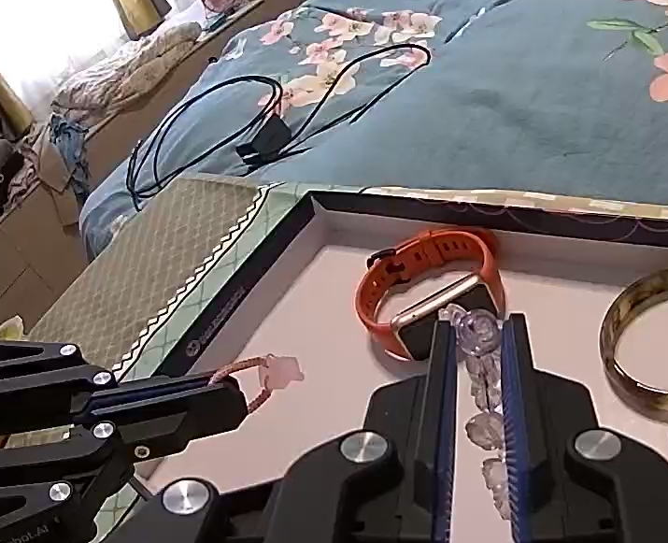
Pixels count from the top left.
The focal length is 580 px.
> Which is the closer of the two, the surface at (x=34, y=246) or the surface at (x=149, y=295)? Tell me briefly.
the surface at (x=149, y=295)
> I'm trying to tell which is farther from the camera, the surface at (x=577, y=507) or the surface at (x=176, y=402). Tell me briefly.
Looks like the surface at (x=176, y=402).
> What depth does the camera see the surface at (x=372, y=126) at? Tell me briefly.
I'd say 55.1 centimeters.
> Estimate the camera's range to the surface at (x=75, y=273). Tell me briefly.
206.6 centimeters or so.
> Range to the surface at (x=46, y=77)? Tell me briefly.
219.2 centimeters or so.
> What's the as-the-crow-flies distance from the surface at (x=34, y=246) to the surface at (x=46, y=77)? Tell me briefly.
About 78.2 centimeters.
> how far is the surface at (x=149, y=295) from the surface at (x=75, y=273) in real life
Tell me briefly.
About 188.2 centimeters.
